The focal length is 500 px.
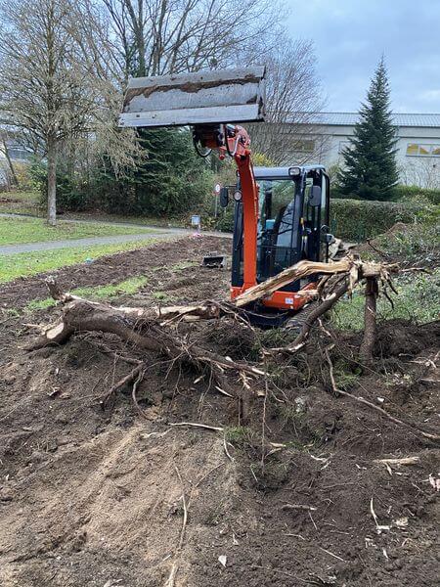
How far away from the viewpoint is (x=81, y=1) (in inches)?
969

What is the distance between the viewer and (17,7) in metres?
18.6

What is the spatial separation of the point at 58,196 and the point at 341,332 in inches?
1043

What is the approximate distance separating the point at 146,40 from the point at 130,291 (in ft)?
82.3

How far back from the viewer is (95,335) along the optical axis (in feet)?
18.1

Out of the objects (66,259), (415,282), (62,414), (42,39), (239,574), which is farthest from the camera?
(42,39)

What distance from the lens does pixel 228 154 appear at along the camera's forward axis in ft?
18.1

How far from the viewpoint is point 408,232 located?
581 inches

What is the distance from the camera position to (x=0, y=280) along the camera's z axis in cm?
1023

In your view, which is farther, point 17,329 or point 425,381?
point 17,329

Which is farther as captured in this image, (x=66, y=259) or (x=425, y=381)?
(x=66, y=259)

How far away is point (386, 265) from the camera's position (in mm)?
5512

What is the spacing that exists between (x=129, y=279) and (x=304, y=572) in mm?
9223

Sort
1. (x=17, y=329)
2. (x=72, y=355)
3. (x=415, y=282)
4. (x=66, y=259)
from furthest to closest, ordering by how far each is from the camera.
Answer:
(x=66, y=259) → (x=415, y=282) → (x=17, y=329) → (x=72, y=355)

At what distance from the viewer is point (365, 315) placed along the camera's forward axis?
527cm

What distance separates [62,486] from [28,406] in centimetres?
127

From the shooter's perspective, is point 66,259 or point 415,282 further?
point 66,259

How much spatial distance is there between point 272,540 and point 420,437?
1531 millimetres

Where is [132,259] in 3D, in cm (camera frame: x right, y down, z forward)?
(-247, -95, 1406)

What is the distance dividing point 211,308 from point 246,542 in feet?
8.20

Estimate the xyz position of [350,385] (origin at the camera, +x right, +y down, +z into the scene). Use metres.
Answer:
(1.21, 0.85, 4.61)

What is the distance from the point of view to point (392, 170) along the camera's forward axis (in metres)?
30.1

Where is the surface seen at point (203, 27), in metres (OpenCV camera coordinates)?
(-0.97, -15.91, 29.91)
